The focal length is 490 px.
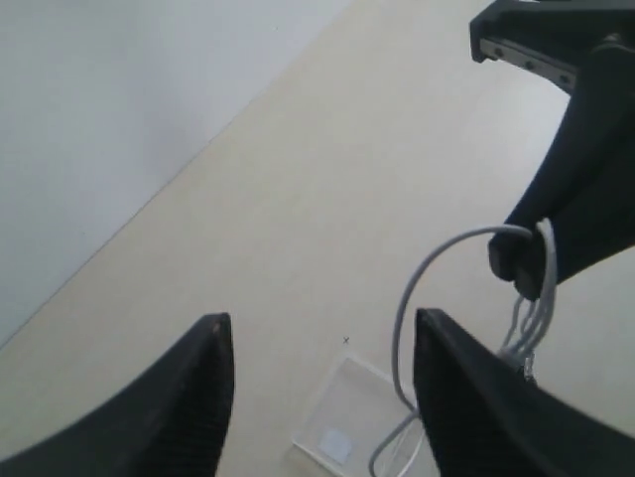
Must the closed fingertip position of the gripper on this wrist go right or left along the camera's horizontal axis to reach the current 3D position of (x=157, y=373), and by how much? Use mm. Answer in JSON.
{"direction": "left", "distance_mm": 30}

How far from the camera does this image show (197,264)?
671 millimetres

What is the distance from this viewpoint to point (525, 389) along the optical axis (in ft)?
0.26

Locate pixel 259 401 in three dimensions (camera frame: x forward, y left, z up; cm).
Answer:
(54.5, 6.2, -20.6)

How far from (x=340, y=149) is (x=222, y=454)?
1.464 feet

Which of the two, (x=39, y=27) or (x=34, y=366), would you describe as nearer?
(x=39, y=27)

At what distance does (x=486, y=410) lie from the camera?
0.246ft

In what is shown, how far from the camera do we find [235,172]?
763mm

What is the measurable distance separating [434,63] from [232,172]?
39.1 centimetres

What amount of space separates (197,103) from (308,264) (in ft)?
1.03

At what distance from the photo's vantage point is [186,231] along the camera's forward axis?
709 mm

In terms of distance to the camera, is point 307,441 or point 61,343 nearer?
point 307,441

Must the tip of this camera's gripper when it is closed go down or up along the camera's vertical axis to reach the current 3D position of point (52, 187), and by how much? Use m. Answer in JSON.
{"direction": "up", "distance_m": 0.068}

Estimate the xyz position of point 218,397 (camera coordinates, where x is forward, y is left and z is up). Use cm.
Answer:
(10.5, 2.1, -3.9)

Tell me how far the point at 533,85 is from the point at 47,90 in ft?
2.22

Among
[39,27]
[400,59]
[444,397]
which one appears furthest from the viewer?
[400,59]

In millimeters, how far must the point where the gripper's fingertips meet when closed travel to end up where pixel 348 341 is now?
464

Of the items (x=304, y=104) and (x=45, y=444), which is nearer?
(x=45, y=444)

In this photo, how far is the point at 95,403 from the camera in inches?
22.75

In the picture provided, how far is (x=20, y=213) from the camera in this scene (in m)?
0.59

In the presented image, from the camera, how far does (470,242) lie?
61.8cm

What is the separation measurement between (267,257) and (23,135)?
31.9cm

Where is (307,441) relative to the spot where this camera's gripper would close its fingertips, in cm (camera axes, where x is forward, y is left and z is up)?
(39.2, 1.0, -20.2)

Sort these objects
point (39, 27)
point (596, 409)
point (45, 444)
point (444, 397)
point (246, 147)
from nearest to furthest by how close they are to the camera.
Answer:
point (45, 444) < point (444, 397) < point (596, 409) < point (39, 27) < point (246, 147)

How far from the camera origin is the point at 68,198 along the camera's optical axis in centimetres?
63.9

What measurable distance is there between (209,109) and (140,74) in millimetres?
149

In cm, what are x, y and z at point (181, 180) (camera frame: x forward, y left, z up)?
(77.3, 21.2, 5.7)
